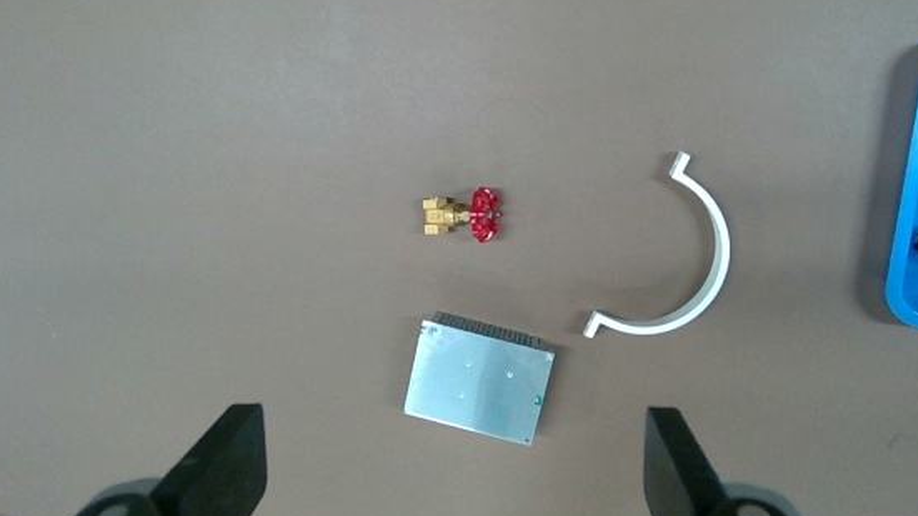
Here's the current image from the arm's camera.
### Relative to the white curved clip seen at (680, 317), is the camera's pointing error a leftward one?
yes

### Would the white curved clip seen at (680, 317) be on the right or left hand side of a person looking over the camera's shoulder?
right

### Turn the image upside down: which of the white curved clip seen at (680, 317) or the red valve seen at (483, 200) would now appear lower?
the red valve

